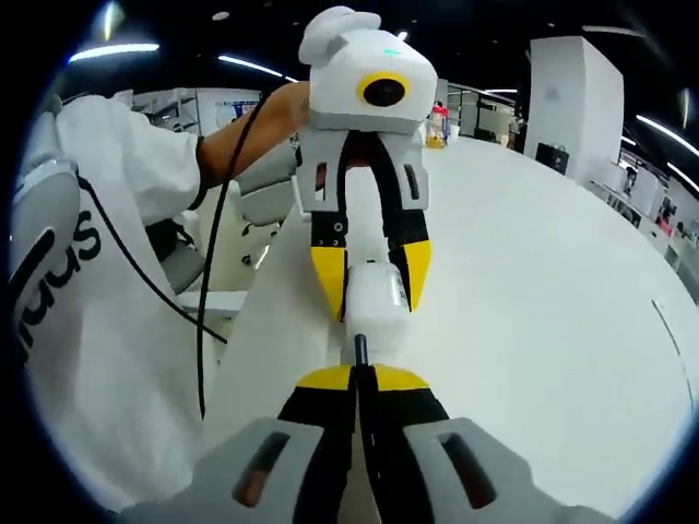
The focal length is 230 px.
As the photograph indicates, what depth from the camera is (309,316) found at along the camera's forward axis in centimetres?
16.4

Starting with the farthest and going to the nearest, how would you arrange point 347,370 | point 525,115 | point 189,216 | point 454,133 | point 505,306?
point 525,115, point 454,133, point 189,216, point 505,306, point 347,370

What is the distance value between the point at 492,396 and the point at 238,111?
253.84 inches

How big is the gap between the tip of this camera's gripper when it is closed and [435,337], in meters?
0.045

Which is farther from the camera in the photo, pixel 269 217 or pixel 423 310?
pixel 269 217

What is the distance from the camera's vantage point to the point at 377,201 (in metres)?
0.335

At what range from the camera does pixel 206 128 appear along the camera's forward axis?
3.517 m

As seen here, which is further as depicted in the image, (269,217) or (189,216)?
(269,217)

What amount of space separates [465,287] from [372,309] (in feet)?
0.334

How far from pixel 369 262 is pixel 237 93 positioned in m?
6.447

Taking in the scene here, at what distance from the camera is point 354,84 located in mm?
97

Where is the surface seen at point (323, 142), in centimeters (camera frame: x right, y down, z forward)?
(-2.6, -8.4, 13.8)

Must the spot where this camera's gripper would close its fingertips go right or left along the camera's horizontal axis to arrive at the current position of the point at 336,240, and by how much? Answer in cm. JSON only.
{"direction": "left", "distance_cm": 2.7}

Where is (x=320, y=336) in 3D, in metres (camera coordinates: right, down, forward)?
(-0.028, 0.048, 0.150)

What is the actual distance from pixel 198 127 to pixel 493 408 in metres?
5.566

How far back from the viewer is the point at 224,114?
3810 millimetres

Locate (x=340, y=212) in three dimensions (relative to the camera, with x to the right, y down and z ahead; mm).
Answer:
(-14, -34, 142)

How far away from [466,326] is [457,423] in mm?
110

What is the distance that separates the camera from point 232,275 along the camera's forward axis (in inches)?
50.04

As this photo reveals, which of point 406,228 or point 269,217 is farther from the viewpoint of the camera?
point 269,217

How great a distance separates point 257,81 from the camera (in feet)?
13.013

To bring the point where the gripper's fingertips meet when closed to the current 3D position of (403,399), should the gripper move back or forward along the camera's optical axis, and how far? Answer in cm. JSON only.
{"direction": "back", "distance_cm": 5.0}

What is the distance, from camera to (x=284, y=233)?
0.851ft

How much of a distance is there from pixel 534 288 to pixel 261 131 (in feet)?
1.043

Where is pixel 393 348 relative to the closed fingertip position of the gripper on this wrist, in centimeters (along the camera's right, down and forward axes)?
(0.9, -0.3, 1.3)

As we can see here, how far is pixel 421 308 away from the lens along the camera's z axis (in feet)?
0.560

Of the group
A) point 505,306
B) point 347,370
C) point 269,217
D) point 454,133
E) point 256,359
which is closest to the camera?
point 347,370
